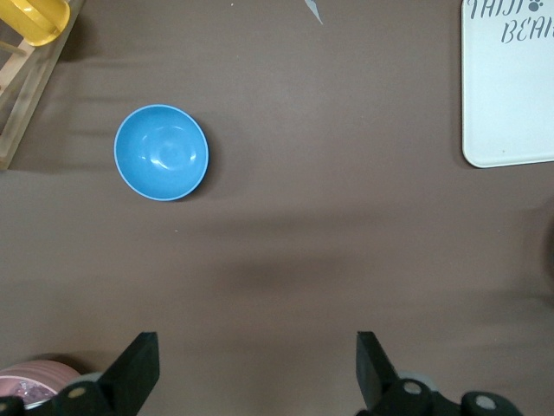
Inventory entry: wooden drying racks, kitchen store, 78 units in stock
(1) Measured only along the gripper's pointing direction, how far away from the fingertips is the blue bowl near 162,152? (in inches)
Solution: 14.2
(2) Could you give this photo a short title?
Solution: Blue bowl on a brown surface
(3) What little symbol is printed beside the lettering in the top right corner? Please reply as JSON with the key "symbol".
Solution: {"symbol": "paw print"}
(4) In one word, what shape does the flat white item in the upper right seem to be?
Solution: Rectangular
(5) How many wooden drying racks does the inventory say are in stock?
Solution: The inventory lists 78 units in stock.
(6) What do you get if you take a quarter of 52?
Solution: Thirteen
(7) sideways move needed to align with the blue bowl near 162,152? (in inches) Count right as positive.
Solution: -6.7
